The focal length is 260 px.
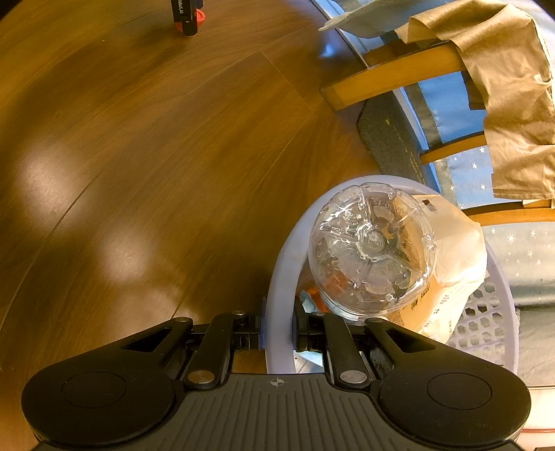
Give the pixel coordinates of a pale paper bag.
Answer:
[457,250]

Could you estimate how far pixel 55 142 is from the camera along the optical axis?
16.8 cm

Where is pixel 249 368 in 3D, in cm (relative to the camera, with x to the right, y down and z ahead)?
(-2.5, 15.0, 28.4)

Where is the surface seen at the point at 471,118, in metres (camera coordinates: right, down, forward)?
(0.654, -0.400, 0.590)

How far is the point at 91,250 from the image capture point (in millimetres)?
191

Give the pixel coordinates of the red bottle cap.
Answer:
(199, 15)

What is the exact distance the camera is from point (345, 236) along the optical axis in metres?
0.116

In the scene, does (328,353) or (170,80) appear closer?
(328,353)

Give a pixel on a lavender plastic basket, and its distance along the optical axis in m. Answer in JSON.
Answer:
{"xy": [281, 277], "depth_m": 0.116}

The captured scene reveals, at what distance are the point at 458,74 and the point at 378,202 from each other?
816 millimetres

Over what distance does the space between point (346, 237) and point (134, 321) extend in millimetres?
200

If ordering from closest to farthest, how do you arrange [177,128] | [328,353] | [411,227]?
[328,353] → [411,227] → [177,128]

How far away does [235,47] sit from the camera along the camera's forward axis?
1.028ft

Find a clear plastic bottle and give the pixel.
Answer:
(373,250)

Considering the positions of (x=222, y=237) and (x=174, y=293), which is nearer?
(x=174, y=293)

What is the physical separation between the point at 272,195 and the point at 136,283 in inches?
7.80

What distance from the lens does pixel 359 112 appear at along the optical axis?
1.740 feet

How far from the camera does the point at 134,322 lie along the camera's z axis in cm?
21.0

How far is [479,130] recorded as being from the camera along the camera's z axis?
1.958ft

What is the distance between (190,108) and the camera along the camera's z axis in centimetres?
26.4

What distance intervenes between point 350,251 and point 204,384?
83 millimetres
